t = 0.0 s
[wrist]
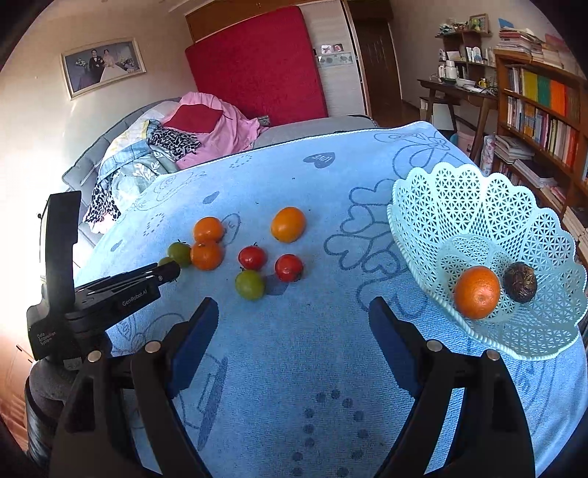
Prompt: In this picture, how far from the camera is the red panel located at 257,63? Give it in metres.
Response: 2.29

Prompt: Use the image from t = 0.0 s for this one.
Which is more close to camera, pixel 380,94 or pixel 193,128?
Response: pixel 193,128

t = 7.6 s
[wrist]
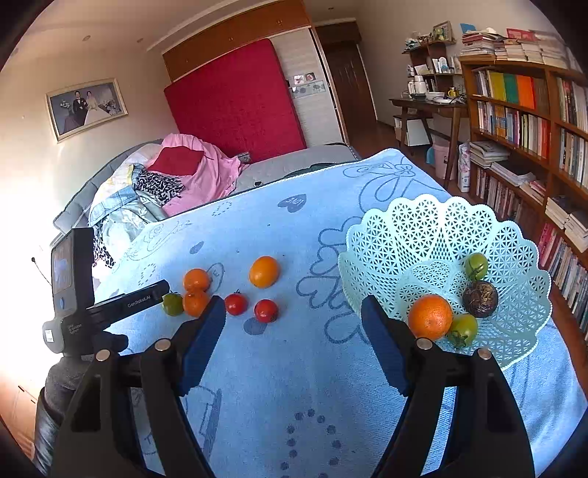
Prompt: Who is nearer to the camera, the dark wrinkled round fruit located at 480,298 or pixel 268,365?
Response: dark wrinkled round fruit located at 480,298

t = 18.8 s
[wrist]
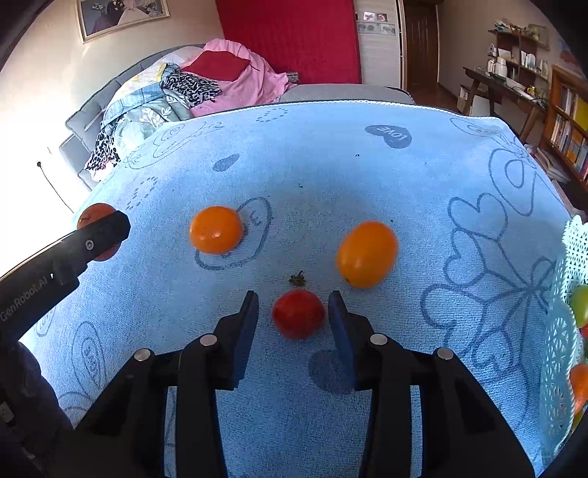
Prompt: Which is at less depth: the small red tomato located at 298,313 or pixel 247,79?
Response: small red tomato located at 298,313

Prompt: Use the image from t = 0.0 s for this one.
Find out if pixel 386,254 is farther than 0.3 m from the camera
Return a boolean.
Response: false

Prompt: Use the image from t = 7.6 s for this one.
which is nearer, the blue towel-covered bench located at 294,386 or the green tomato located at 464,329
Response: green tomato

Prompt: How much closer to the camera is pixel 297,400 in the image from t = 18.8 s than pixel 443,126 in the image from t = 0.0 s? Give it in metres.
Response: 1.88

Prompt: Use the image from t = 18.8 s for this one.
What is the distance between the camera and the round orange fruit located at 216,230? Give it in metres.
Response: 0.15

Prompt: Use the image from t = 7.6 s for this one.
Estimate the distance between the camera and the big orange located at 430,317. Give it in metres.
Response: 0.14

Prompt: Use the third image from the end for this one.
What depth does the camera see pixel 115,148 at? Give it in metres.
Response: 1.00

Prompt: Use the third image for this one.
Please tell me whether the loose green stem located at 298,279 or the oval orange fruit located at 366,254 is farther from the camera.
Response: loose green stem

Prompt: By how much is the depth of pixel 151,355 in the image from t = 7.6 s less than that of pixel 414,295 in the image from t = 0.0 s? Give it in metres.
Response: 0.10

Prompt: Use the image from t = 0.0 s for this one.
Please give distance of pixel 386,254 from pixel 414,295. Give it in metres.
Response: 0.05

